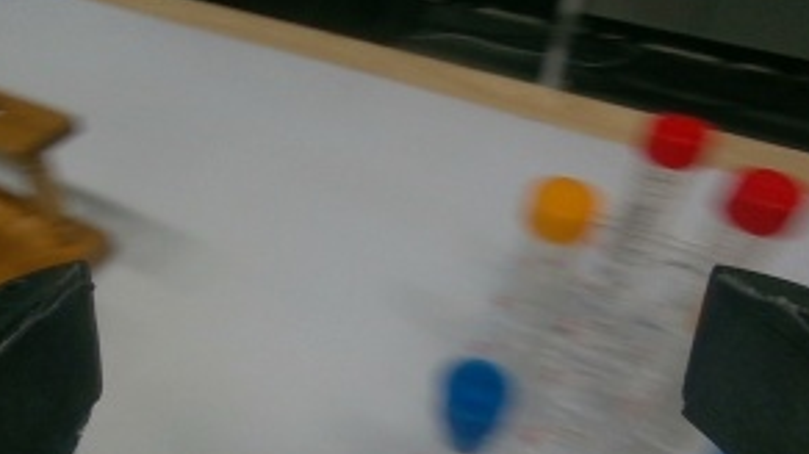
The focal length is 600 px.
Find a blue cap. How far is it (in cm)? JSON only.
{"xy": [475, 388], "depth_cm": 13.1}
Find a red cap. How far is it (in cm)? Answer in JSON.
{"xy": [763, 203], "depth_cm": 16.7}
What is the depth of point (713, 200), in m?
0.38
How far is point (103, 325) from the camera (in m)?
0.29
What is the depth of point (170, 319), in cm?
29.8
